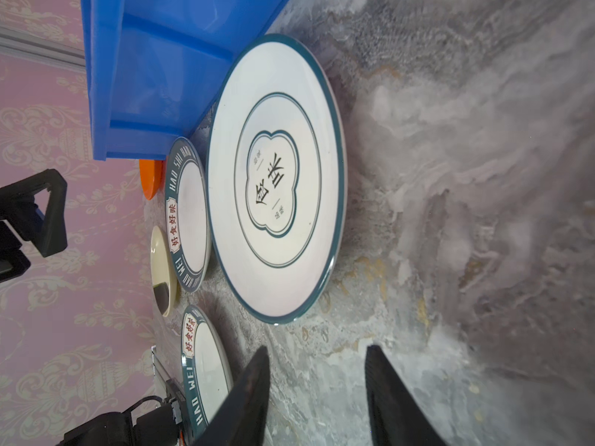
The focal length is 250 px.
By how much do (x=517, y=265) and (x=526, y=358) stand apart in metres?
0.030

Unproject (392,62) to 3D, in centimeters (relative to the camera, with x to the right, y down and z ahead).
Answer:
(4.4, -6.9, 11.0)

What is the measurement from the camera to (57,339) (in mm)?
625

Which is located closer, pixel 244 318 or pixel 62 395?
pixel 244 318

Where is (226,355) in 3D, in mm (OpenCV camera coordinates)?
(-71, 128, 267)

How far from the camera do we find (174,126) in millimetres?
310

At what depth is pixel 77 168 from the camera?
0.677 metres

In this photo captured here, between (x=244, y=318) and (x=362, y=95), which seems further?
(x=244, y=318)

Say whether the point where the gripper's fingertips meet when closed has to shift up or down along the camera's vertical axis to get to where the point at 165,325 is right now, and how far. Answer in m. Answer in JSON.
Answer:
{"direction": "down", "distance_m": 0.152}

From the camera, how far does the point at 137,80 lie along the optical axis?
216mm

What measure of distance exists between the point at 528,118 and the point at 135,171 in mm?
867

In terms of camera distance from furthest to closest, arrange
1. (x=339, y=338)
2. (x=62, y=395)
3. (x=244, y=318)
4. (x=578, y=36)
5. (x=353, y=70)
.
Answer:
(x=62, y=395), (x=244, y=318), (x=339, y=338), (x=353, y=70), (x=578, y=36)

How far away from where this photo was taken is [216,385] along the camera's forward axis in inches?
12.46

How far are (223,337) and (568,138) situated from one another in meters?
0.317

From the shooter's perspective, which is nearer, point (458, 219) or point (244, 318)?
point (458, 219)

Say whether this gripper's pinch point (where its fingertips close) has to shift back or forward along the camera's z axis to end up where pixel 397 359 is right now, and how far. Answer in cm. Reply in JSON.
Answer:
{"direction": "forward", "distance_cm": 2.4}

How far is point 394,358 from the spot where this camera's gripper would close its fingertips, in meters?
0.050

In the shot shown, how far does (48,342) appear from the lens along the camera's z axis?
2.026ft

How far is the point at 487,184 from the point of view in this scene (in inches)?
3.34

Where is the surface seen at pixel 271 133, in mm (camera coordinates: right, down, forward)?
(-18, -61, 182)

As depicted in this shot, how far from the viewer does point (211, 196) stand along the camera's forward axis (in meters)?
0.254

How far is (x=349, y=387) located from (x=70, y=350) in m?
0.768

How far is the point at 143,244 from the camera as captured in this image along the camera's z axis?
2.434 feet

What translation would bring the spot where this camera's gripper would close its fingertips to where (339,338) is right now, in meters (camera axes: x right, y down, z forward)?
(0.019, 0.015, 0.054)

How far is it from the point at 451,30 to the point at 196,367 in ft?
1.390

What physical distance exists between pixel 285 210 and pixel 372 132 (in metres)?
0.078

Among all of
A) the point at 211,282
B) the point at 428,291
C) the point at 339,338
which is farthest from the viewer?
the point at 211,282
